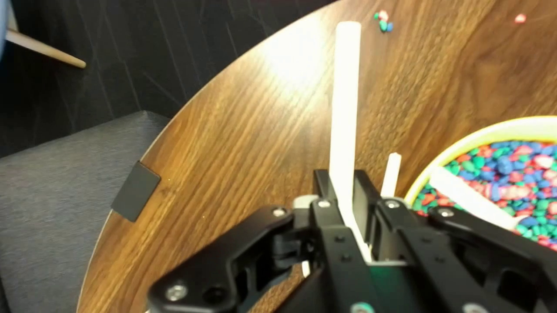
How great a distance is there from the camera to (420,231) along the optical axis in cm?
10.3

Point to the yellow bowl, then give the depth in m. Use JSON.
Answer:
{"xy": [518, 128], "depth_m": 0.194}

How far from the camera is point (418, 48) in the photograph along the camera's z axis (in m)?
0.256

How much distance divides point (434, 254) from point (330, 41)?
0.698 ft

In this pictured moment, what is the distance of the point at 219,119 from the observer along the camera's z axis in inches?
10.92

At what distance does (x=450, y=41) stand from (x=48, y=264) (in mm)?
1181

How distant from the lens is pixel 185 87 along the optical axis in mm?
1299

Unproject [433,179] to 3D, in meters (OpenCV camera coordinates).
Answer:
(0.082, 0.012, 0.171)

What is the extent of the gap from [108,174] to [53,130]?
2.198 ft

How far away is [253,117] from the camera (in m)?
0.274

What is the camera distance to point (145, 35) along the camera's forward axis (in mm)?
1312

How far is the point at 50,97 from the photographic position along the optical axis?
1.376 metres

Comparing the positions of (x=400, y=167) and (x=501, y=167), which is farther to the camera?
(x=400, y=167)

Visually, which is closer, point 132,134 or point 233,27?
point 132,134

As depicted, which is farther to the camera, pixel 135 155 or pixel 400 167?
pixel 135 155

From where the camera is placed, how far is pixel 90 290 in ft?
0.977

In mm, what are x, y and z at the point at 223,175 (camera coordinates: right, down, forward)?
(-50, 16, 279)

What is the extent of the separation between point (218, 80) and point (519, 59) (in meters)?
0.241
